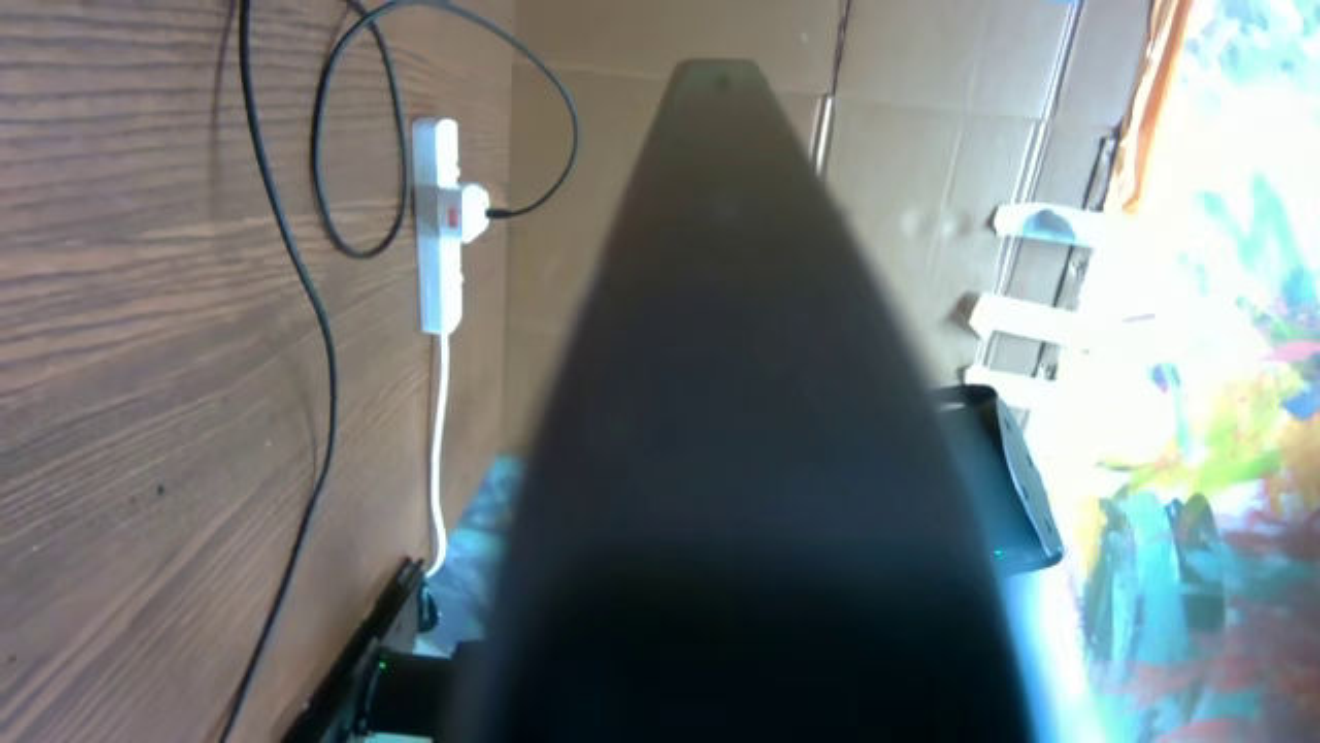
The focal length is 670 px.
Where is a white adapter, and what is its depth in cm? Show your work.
Position in the image: (450, 203)
Edges: (448, 121), (458, 323)
Size in pixels = √((458 − 448)² + (323 − 121)²) = 202 px
Actual size ≈ 20.1 cm
Depth = focal length × actual size ÷ size in pixels = 670 × 20.1 ÷ 202 = 66.7 cm
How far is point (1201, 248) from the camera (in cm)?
99.0
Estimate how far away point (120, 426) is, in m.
0.304
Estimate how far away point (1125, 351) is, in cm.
104.6
